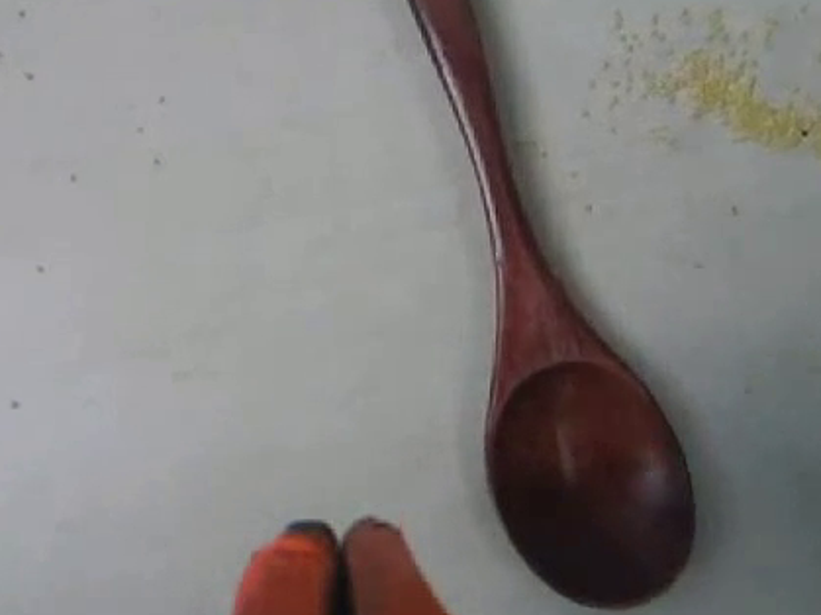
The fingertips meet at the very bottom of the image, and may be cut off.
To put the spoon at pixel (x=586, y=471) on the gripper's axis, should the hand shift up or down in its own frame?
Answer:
down
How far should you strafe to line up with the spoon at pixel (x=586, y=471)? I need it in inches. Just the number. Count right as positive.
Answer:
+2.0
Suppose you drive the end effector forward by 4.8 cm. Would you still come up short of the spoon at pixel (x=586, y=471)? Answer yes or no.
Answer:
Yes
